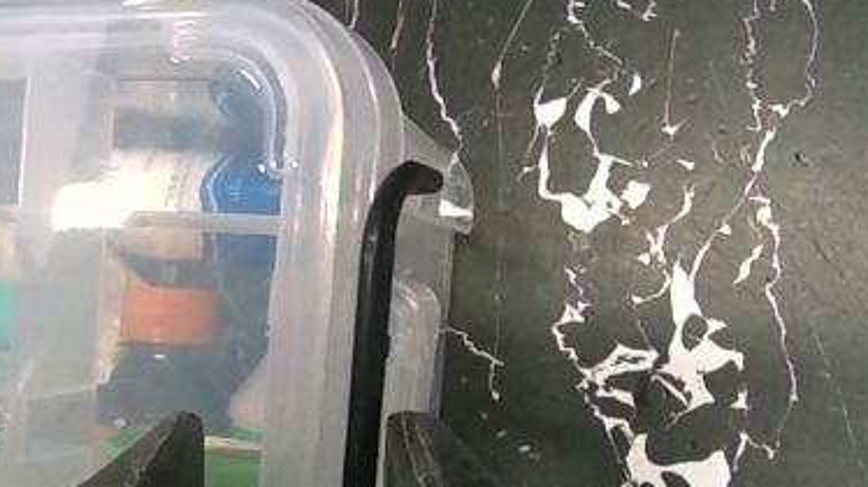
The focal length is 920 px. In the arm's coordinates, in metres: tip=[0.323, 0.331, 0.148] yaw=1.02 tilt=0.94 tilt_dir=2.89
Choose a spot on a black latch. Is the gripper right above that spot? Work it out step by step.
Black latch: at (360, 434)
Where the gripper would land: (298, 427)
Gap right in the picture ≈ 0.009 m
Gap up in the picture ≈ -0.001 m
Picture right, in the arm's axes = (cos(yaw), sin(yaw)) = (cos(1.02), sin(1.02)) = (0.523, 0.852)
Picture up, in the arm's axes = (-sin(yaw), cos(yaw)) = (-0.852, 0.523)
Move = gap right × picture right + gap up × picture up = 0.009 × (0.523, 0.852) + (-0.001) × (-0.852, 0.523) = (0.006, 0.007) m
Target = tip + move = (0.323, 0.331) + (0.006, 0.007) = (0.329, 0.338) m
Length of the move = √(0.006² + 0.007²) = 0.009 m
Lined up (within 0.02 m)? 0.009 < 0.02, so yes
